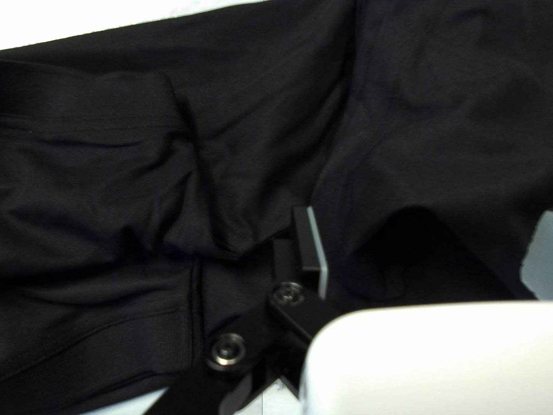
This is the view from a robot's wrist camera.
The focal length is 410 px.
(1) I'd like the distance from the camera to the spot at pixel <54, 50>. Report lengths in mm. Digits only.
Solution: 221
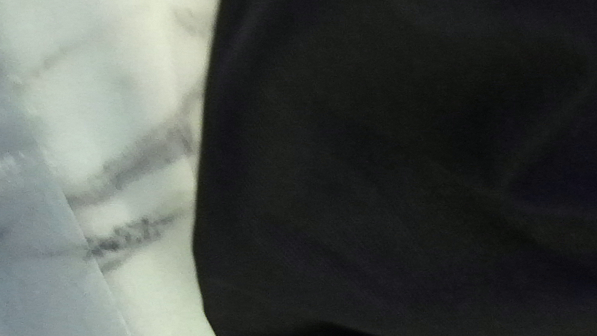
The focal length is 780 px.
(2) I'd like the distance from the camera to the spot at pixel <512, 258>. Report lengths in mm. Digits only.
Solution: 179
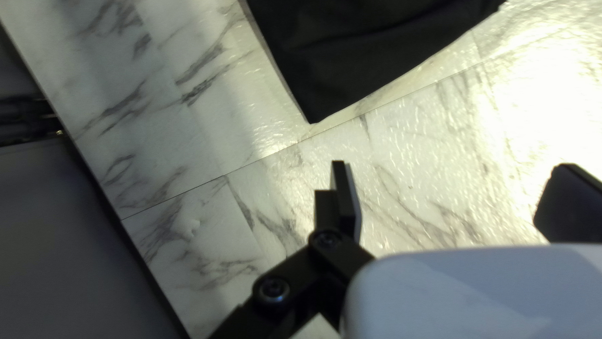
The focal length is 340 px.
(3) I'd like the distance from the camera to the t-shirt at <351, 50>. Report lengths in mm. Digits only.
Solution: 330
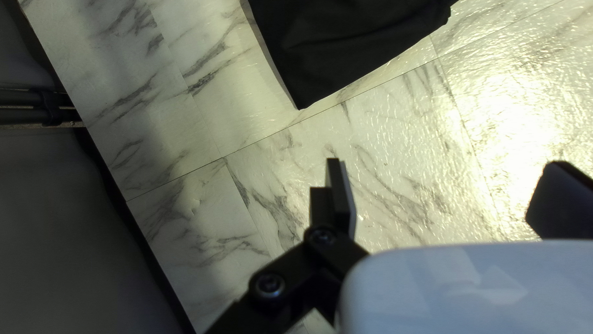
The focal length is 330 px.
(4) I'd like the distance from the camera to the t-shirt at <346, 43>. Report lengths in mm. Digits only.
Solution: 398
